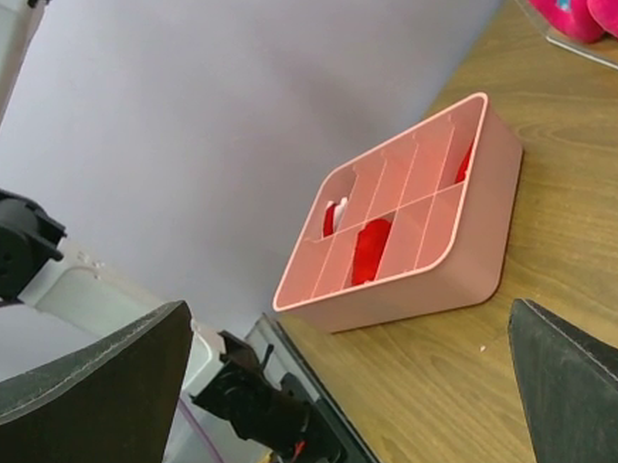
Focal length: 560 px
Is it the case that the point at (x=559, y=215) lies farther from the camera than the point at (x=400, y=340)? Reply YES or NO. NO.
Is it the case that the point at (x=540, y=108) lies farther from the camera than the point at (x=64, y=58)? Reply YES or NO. NO.
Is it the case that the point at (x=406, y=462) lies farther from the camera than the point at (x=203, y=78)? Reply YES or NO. NO.
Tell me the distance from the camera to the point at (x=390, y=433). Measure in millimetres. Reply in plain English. I'd say 541 millimetres.
